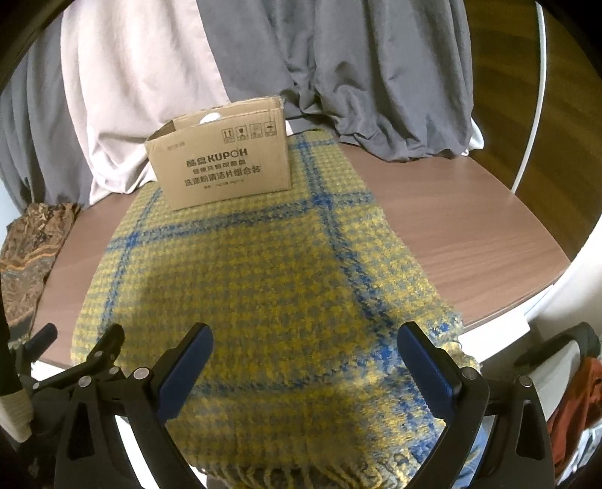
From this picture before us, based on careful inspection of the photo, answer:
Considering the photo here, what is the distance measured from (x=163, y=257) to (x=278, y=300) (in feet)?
0.657

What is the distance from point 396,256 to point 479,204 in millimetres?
277

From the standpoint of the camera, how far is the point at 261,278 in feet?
0.896

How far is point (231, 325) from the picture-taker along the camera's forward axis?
0.766 ft

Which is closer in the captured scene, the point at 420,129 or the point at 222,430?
the point at 222,430

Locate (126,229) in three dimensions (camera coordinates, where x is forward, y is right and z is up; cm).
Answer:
(37.6, -36.8, 6.1)

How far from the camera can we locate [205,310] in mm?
247

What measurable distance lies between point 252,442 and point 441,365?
0.180 meters

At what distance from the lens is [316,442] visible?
0.154 m

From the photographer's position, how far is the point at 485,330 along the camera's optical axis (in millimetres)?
205

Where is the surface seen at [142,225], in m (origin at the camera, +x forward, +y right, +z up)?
(0.374, -0.319, 0.065)

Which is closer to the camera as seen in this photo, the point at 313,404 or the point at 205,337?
the point at 205,337

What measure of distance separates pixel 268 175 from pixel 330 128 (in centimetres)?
37.3

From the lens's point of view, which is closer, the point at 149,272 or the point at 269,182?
the point at 149,272

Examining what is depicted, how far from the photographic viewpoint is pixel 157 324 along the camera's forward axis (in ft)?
0.770

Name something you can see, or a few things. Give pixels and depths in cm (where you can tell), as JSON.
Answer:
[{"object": "thin white curved tube", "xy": [541, 79]}, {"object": "wooden floor", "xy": [564, 112]}, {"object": "round brown wooden table", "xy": [470, 225], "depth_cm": 32.4}]

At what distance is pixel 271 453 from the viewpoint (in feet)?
0.484

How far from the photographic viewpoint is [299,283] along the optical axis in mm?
265
